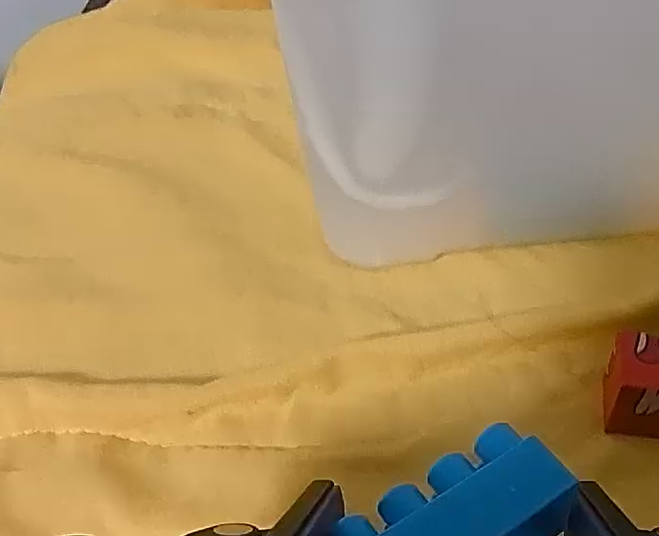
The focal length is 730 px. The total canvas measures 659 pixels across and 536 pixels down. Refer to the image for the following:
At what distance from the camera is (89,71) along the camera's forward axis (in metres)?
0.391

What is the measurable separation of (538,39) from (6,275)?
0.696 ft

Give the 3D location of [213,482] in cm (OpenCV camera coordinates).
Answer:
(-3.2, 5.6, 18.4)

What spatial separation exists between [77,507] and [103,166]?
0.170m

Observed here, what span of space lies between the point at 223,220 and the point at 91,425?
0.316ft

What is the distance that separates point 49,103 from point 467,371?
0.961 feet

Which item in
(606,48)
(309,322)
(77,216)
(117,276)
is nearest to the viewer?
(606,48)

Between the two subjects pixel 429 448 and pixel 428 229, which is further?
pixel 428 229

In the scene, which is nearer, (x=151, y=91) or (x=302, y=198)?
(x=302, y=198)

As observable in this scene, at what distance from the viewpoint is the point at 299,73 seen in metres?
0.200

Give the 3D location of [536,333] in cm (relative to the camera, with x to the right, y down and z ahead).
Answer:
(6.0, 1.9, 20.4)

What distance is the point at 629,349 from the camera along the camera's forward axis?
0.178 meters

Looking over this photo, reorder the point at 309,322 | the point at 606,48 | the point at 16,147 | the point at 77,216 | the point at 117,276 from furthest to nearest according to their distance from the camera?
the point at 16,147 → the point at 77,216 → the point at 117,276 → the point at 309,322 → the point at 606,48

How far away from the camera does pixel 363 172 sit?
0.218 metres

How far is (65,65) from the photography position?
408 mm

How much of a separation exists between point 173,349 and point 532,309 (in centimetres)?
11.2

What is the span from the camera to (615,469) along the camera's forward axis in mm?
172

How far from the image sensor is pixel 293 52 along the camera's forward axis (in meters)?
0.196

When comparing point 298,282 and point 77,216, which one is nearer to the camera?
point 298,282

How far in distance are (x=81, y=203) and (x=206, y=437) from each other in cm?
14.2

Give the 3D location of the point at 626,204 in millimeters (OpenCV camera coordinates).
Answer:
(98, -23, 227)

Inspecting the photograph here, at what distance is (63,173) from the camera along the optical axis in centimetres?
31.4

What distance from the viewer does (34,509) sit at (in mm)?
184
